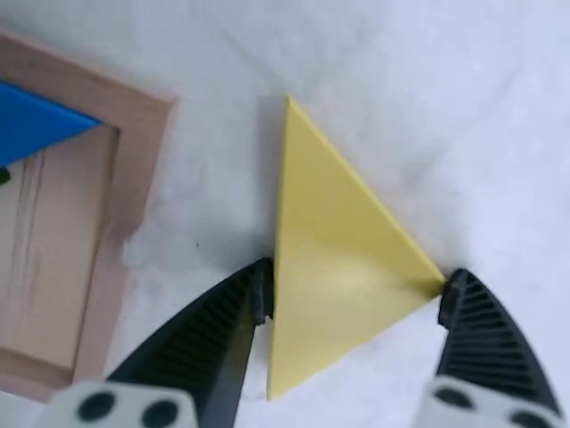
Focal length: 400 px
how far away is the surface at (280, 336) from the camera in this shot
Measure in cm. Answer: 12.3
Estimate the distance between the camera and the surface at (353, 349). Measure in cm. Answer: 12.9
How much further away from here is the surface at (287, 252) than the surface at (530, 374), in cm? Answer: 2.8
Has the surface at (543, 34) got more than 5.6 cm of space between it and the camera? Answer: yes
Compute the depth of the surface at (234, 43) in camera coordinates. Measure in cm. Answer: 8.9
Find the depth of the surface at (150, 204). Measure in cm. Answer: 10.6
